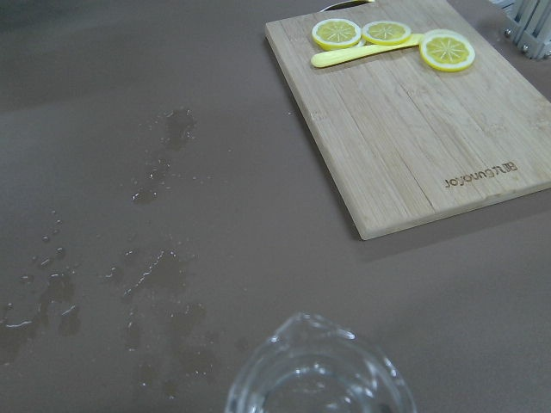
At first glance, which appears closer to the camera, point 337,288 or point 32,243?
point 337,288

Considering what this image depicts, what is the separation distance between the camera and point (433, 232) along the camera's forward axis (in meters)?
0.345

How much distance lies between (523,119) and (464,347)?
0.241 metres

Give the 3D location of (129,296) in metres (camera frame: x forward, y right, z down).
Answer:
(0.325, -0.120, 0.075)

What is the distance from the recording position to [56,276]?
339 millimetres

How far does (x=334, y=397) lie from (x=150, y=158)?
0.284 meters

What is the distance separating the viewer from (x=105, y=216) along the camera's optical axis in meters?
0.372

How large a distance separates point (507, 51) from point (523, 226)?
0.796 ft

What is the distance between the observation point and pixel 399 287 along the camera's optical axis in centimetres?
31.8

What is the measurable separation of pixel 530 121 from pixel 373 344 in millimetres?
275

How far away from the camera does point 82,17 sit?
576 millimetres

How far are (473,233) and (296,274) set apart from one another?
0.157 m

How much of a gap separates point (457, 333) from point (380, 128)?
20.0 cm

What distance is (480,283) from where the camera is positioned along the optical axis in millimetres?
316

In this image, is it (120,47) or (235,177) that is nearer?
(235,177)

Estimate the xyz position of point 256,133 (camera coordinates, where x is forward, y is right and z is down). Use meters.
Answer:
(0.424, -0.021, -0.076)

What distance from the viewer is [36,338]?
12.16 inches

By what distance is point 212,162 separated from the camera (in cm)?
40.4

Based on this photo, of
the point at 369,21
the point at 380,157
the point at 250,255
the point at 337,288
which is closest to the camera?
the point at 337,288

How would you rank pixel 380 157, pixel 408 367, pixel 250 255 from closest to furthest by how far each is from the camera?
1. pixel 408 367
2. pixel 250 255
3. pixel 380 157

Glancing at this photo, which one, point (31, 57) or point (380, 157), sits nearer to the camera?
point (380, 157)

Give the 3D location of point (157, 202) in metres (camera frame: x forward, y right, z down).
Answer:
(0.378, -0.113, -0.002)

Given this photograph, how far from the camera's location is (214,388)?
28.2cm
